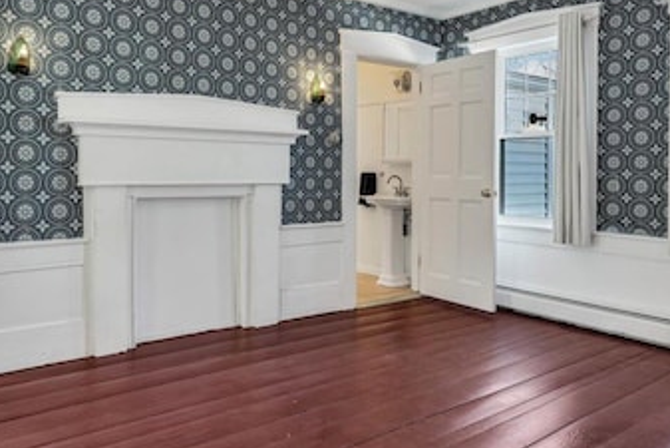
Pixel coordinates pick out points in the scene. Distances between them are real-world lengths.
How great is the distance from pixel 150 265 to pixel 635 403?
115 inches

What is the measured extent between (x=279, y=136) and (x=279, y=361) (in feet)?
5.25

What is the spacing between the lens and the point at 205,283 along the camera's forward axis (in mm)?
4173

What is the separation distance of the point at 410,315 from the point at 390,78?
269cm

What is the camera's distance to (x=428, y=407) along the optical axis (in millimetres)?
2981

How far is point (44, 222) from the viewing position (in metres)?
3.41

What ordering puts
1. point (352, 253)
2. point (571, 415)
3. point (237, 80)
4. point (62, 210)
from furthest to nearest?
point (352, 253) → point (237, 80) → point (62, 210) → point (571, 415)

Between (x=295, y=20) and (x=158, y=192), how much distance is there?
5.67 ft

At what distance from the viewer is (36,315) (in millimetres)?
3411

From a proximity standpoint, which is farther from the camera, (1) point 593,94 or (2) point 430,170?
(2) point 430,170

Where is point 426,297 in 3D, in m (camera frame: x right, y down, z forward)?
(0.80, 0.63, 5.36)

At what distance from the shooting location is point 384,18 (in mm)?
5061

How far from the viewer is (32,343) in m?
3.40

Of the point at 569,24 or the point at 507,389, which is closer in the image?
the point at 507,389

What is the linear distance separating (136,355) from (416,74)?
3378mm

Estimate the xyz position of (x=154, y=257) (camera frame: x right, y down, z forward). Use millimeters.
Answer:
(-1221, 216, 3926)

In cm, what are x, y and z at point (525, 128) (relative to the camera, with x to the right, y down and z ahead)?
(162, -83, 507)

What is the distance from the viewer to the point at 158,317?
3.96 m

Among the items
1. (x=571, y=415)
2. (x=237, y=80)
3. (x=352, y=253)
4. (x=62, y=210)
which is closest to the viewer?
(x=571, y=415)

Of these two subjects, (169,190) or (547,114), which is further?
(547,114)

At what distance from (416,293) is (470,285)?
596 millimetres

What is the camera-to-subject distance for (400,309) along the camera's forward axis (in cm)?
495

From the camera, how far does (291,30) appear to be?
4414mm
